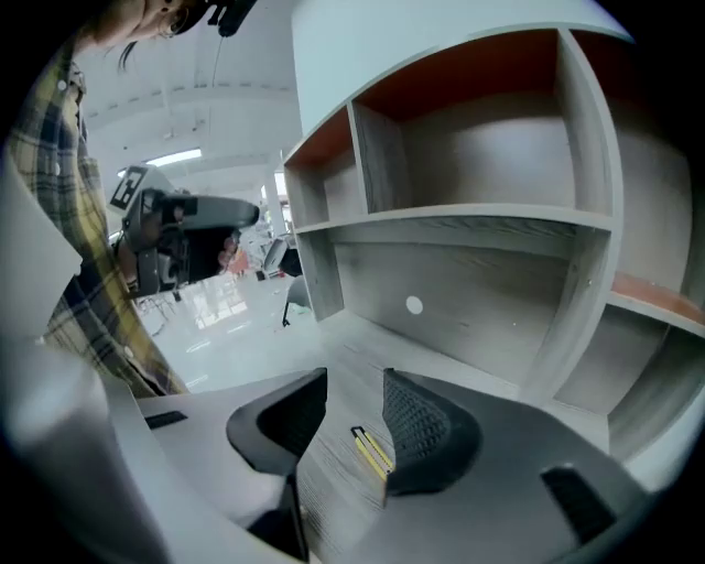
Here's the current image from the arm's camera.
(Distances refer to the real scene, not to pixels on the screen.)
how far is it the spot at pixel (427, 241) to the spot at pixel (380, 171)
16.4 cm
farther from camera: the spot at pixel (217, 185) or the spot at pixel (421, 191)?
the spot at pixel (217, 185)
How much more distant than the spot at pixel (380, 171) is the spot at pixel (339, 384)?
8.2 cm
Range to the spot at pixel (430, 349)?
40.5 cm
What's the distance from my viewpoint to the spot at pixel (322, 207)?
52.9 cm
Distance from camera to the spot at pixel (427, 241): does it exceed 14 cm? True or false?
true
